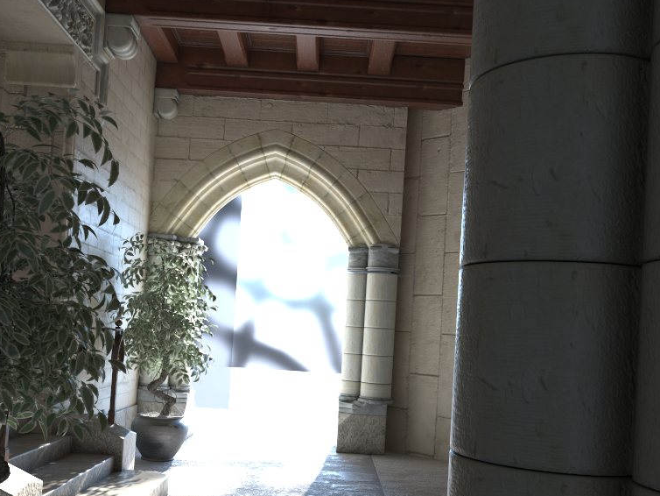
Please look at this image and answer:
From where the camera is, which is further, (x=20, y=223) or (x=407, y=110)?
(x=407, y=110)

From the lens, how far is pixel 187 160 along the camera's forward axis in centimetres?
664

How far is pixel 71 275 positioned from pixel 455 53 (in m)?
4.89

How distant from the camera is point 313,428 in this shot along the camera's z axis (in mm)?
7945

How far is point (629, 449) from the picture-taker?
838 mm

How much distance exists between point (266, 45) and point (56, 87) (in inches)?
93.0

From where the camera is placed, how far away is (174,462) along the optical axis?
5.41 m

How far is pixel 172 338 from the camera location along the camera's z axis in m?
5.25

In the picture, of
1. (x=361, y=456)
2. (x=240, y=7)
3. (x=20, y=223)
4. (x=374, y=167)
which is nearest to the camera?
(x=20, y=223)

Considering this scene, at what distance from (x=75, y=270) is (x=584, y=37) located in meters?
1.73

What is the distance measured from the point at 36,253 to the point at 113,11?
11.2ft

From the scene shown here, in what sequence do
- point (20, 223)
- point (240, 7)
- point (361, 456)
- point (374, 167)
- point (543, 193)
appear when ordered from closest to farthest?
point (543, 193) < point (20, 223) < point (240, 7) < point (361, 456) < point (374, 167)

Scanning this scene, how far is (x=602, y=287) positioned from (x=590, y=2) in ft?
1.04

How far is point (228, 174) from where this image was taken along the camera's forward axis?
6.70m

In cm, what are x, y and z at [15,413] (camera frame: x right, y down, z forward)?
(-91, 48, 220)

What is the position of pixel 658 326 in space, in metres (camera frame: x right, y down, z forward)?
(0.33, 0.08, 0.78)

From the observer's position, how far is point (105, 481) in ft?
13.3

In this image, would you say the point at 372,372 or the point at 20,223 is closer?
the point at 20,223

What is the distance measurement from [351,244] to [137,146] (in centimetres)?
196

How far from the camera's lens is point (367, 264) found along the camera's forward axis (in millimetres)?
6686

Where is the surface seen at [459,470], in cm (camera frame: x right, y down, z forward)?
(16, 27, 92)

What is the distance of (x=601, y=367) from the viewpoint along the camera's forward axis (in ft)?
2.74

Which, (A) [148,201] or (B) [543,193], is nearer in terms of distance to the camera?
(B) [543,193]
